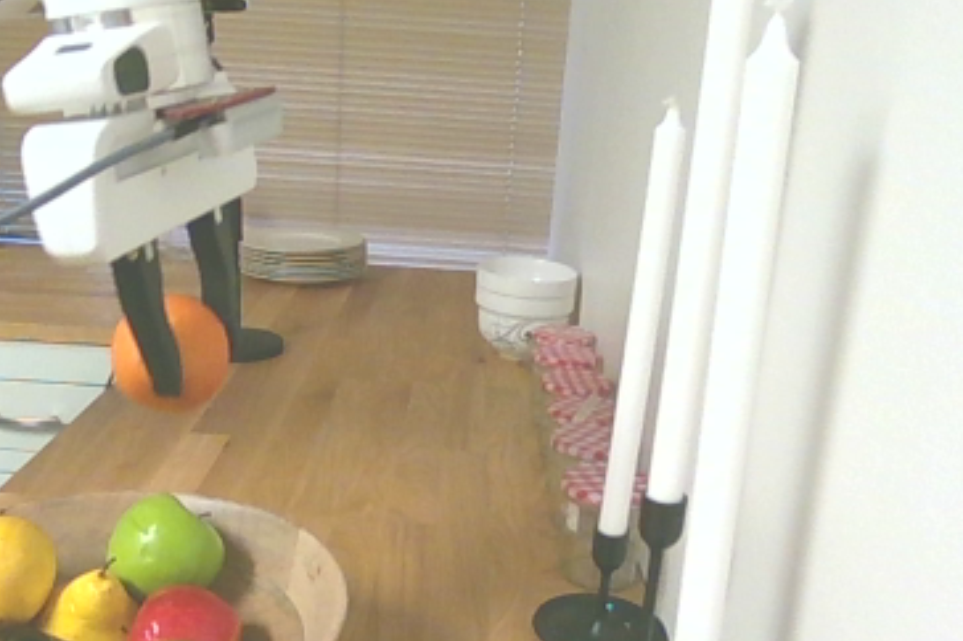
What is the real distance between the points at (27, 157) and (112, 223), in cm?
5.4
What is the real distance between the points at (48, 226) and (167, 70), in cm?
10.9
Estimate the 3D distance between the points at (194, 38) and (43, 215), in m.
0.134
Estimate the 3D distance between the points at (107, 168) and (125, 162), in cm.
2.2
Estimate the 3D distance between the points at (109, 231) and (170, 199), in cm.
6.5
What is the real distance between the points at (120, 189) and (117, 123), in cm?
3.6
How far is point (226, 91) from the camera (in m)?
0.664
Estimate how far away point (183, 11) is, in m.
0.571
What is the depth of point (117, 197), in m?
0.557
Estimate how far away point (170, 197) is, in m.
0.605
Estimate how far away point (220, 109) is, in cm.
66.4
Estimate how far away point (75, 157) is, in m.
0.528
